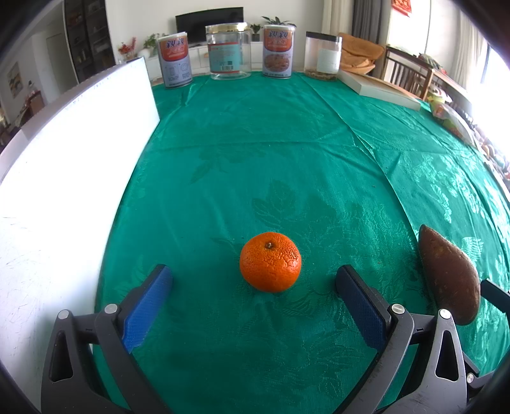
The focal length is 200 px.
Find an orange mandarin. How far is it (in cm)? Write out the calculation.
Location: (270, 262)
Edges: (239, 258), (301, 266)
Span in the image = √((301 - 239)² + (266 - 258)²) = 63 px
True span ≈ 3.2 cm
Depth = focal length · true span / span in the image = 200 · 3.2 / 63 = 10.2 cm
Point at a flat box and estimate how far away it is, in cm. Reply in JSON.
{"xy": [379, 89], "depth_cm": 30.1}
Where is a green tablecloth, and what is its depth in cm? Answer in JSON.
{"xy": [255, 159], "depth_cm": 17.7}
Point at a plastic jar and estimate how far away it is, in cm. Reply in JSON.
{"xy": [322, 54], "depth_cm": 31.0}
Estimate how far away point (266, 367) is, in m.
0.08
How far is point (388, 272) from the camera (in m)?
0.11
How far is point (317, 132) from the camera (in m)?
0.21
